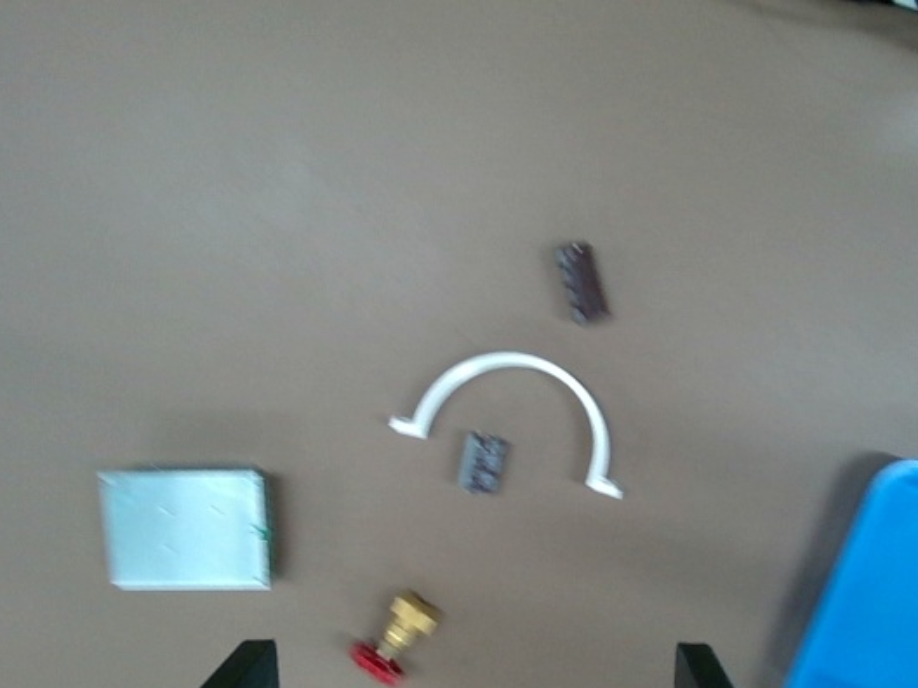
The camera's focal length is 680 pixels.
1. Which horizontal direction in the frame leads the white curved clamp to the dark electrolytic capacitor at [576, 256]? Format: JSON
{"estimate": "right"}
2. Up or down in the image: which way must the dark electrolytic capacitor move to reach the white curved clamp? Format: JSON
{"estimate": "down"}
